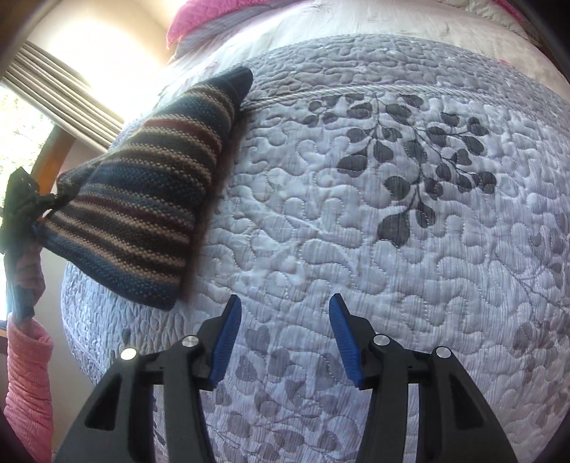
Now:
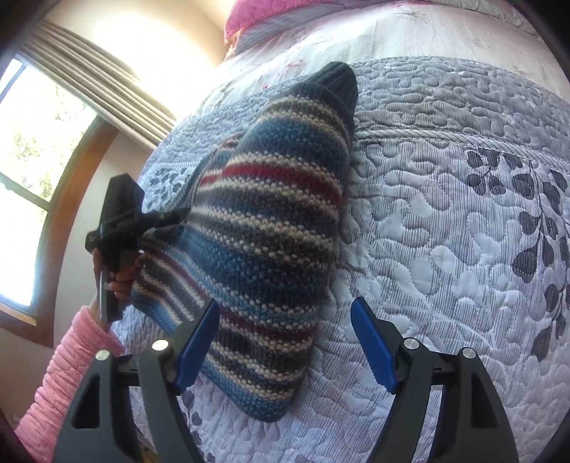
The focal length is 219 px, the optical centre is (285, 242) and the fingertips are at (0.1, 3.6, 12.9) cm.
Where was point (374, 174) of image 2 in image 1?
[240, 136]
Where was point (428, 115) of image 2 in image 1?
[287, 86]
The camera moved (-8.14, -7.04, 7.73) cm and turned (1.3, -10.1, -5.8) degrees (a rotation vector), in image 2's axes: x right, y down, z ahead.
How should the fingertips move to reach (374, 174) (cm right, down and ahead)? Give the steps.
In image 1: (240, 136)
Lens distortion: too large to triangulate
Estimated depth: about 18.3 cm
Right of the camera: about 8.3 cm
Down from the camera: about -6.3 cm
Offset = (right, down, depth) - fingertips = (8.3, -6.3, 18.3) - (0.1, 3.6, 12.9) = (8.2, -9.9, 5.4) cm
Between the fingers? no
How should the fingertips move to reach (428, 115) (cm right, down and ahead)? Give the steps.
In image 1: (287, 86)
Lens distortion: too large to triangulate
Estimated depth: about 16.0 cm
Right of the camera: about 14.7 cm
Down from the camera: about -12.9 cm
Offset = (right, down, depth) - fingertips = (14.7, -12.9, 16.0) - (0.1, 3.6, 12.9) = (14.6, -16.5, 3.1) cm
Between the fingers? no
